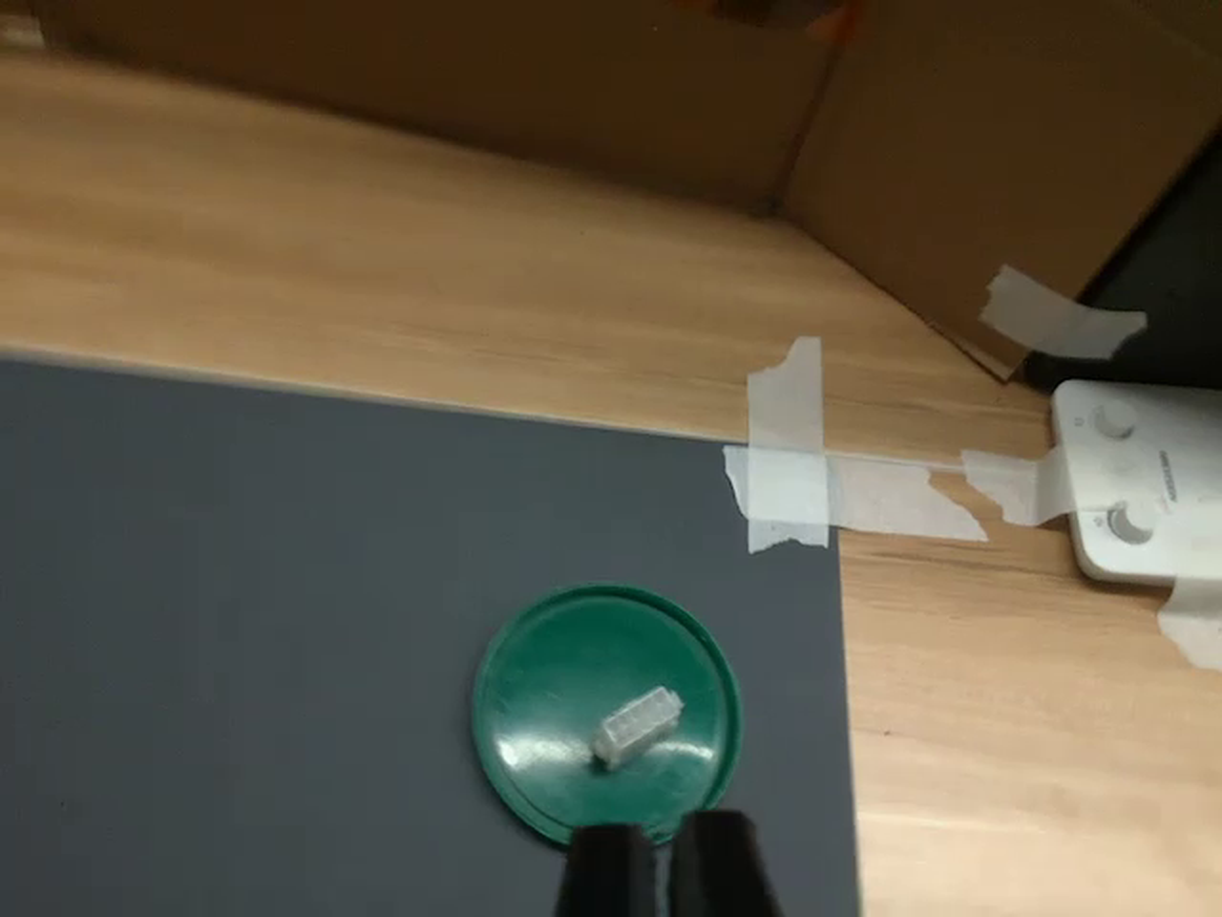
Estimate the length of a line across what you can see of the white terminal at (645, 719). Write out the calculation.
Real size ~ 3.2 cm
Edges: (594, 755), (679, 696)
Size in the image = sqrt((679 - 594)**2 + (755 - 696)**2) = 103 px
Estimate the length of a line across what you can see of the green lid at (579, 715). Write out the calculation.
Real size ~ 8.7 cm
Edges: (472, 715), (739, 715)
Size in the image = 739 - 472 = 267 px
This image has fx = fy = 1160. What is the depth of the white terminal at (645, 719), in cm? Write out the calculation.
Distance = focal length * real size / size in the image = 1160 * 3.2 / 103 = 36.0 cm
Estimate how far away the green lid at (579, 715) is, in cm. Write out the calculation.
Distance = focal length * real size / size in the image = 1160 * 8.7 / 267 = 37.8 cm
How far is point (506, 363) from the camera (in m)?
0.440
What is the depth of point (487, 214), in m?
0.473
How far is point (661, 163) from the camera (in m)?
0.485
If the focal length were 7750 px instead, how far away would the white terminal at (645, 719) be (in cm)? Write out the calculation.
Distance = focal length * real size / size in the image = 7750 * 3.2 / 103 = 240.8 cm
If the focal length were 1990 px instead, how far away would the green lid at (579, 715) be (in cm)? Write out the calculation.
Distance = focal length * real size / size in the image = 1990 * 8.7 / 267 = 64.8 cm
